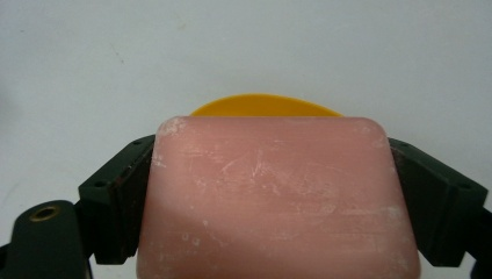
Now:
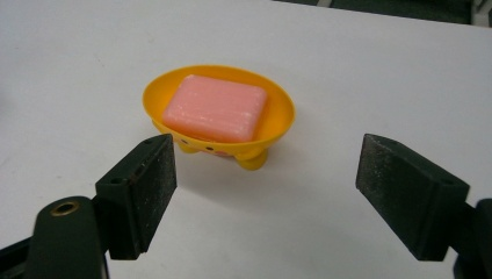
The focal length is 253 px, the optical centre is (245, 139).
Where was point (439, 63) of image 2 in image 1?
out of view
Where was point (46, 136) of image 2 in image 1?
[58, 159]
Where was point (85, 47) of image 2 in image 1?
[100, 33]
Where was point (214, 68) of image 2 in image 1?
[280, 100]
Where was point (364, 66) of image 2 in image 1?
[491, 86]
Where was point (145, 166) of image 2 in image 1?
on the gripper
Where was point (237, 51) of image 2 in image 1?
[297, 50]
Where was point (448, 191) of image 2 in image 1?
on the gripper
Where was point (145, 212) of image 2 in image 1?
on the gripper
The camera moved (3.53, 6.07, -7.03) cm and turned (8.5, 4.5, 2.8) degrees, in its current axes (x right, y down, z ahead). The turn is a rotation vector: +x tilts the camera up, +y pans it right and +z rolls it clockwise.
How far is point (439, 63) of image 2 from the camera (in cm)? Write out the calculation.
Same point in image 1: out of view, so can't triangulate
Depth: about 26.8 cm
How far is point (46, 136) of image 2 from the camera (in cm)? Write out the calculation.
Same point in image 1: (58, 159)
Lens distortion: small
With the camera's turn undone = (58, 159) rotated by (-8.5, -4.5, -2.8) degrees = (22, 211)
Disparity in y = 211 - 136 = 75 px
Pixels from centre = 211 - 139 = 72 px
Depth = (focal length * move down - pixels from centre * move ahead) / disparity = (253 * 6.07 - 72 * (-7.03)) / 75 = (1535.71 - (-506.16)) / 75 = 2041.87 / 75 = 27.2 cm
